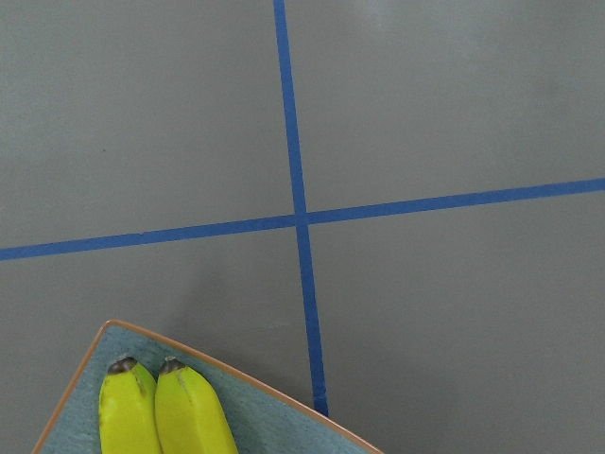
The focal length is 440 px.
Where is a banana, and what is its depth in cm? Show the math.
Position in the image: (192, 425)
Edges: (155, 405), (220, 405)
Span in pixels = 220 - 155 = 65 px
Actual span ~ 3.9 cm
Distance from the camera = focal length * actual span / span in pixels = 440 * 3.9 / 65 = 26.4 cm
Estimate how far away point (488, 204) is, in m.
0.352
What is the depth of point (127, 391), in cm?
26.2
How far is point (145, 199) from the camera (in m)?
0.373
